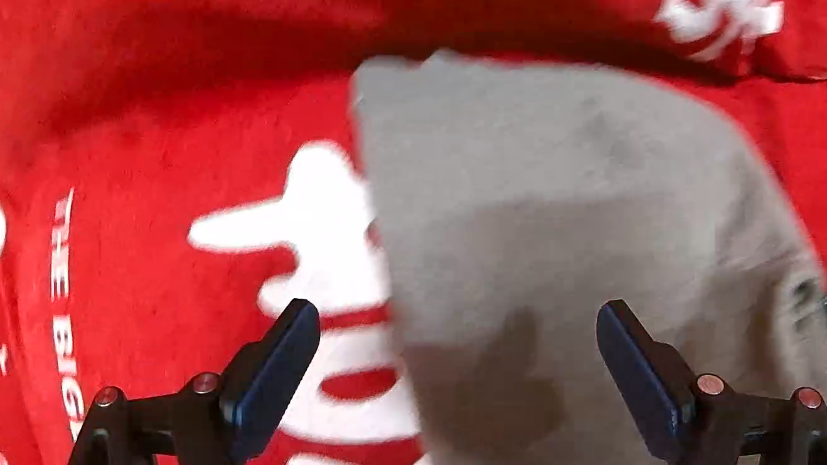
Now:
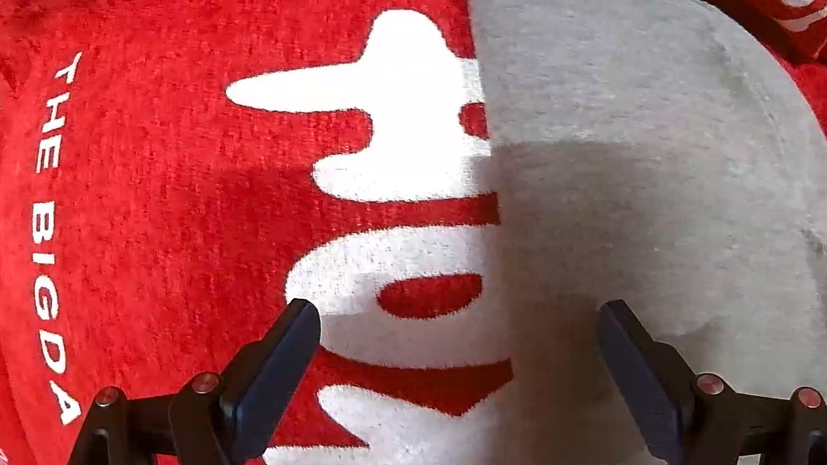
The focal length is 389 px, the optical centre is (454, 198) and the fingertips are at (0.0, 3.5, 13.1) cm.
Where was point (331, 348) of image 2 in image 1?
[291, 426]
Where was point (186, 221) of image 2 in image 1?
[171, 336]
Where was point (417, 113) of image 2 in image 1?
[332, 237]
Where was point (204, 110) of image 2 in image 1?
[174, 246]
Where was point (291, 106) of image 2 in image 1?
[237, 244]
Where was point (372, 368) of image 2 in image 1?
[325, 440]
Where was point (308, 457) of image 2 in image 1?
out of view
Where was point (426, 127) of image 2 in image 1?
[340, 248]
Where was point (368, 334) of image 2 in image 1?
[315, 416]
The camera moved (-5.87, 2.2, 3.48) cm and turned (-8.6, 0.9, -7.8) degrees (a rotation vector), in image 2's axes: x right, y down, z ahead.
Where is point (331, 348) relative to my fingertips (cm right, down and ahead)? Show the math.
Match in image 1: (291, 426)
Lens distortion: too large to triangulate
Depth ≈ 17.0 cm
Right of the camera ≈ -5.9 cm
Down from the camera ≈ 7.2 cm
Offset = (right, down, depth) - fingertips = (-5.9, 7.2, 17.0) - (0.0, 3.5, 13.1) = (-5.9, 3.7, 3.9) cm
Between the fingers? no
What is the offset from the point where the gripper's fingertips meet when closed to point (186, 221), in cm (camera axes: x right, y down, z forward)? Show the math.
Match in image 1: (171, 336)
Lens distortion: too large to triangulate
Depth ≈ 16.4 cm
Right of the camera ≈ -13.7 cm
Down from the camera ≈ 1.1 cm
Offset = (right, down, depth) - fingertips = (-13.7, 1.1, 16.4) - (0.0, 3.5, 13.1) = (-13.7, -2.4, 3.3) cm
Between the fingers? no
